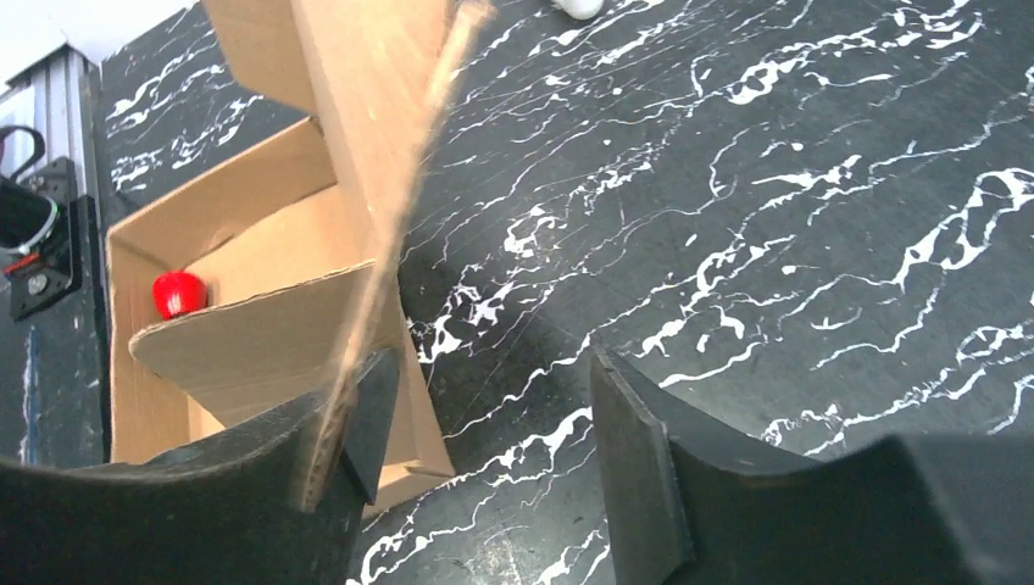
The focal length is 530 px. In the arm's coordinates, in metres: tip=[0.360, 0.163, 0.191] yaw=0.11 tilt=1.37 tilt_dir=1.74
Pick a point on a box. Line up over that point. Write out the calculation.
Box: pixel (267, 224)
Going straight down, the gripper lands at: (581, 466)
Gap right in the image ~ -0.248 m
Gap up in the image ~ 0.207 m
Image right, in the arm's axes = (cos(yaw), sin(yaw)) = (cos(0.11), sin(0.11)) = (0.994, 0.110)
Image up, in the arm's axes = (-sin(yaw), cos(yaw)) = (-0.110, 0.994)
Move = gap right * image right + gap up * image up = -0.248 * (0.994, 0.110) + 0.207 * (-0.110, 0.994) = (-0.269, 0.178) m
New position = tip + move = (0.360, 0.163) + (-0.269, 0.178) = (0.091, 0.341) m
Length of the move = sqrt((-0.269)**2 + 0.178**2) = 0.323 m
Already lined up (within 0.02 m)? 0.323 >= 0.02, so no
